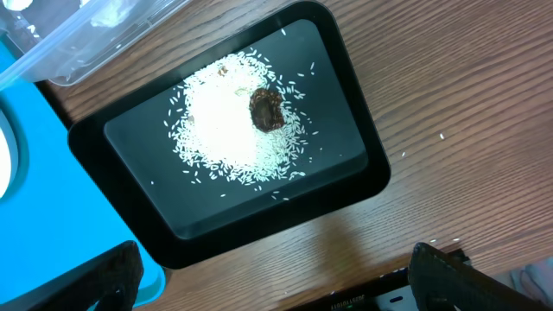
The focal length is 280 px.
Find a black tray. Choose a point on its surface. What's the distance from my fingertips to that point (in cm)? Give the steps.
Where the fingertips would meet: at (273, 257), depth ≈ 9.5 cm
Black tray: at (188, 225), depth ≈ 34.2 cm
Forward = object depth − fingertip depth = 34.2 − 9.5 = 24.7 cm
Right of the fingertips ≈ -10.4 cm
Down from the fingertips ≈ 5.3 cm
Total distance = √(forward² + right² + down²) = √(24.7² + (-10.4)² + 5.3²) = 27.3 cm
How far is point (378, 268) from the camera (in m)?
0.34
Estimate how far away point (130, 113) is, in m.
0.30
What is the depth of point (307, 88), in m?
0.28
